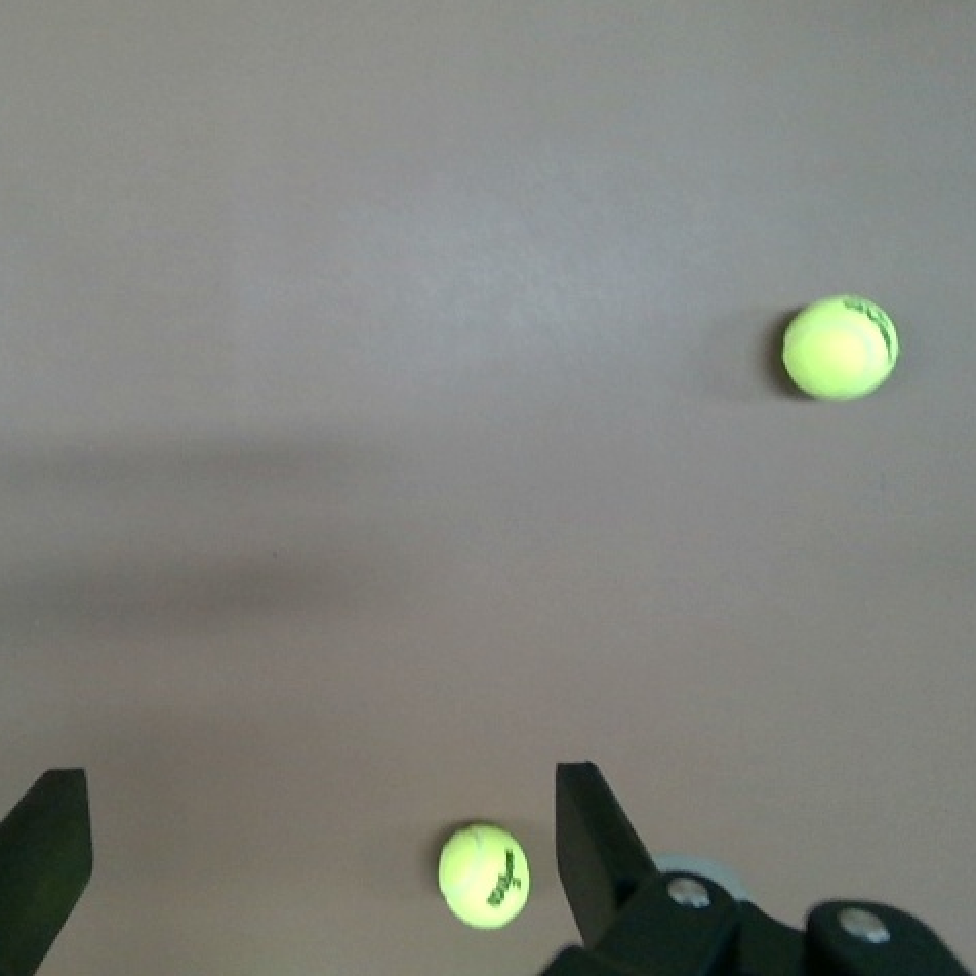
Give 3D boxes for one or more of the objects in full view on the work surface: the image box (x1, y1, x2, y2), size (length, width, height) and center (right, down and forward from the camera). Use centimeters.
- yellow tennis ball: [783, 295, 900, 400]; [6.4, 6.2, 5.6]; [22.7, -9.4, 56.9] cm
- yellow tennis ball: [439, 824, 529, 929]; [6.4, 5.8, 5.8]; [-0.3, 28.8, 60.6] cm

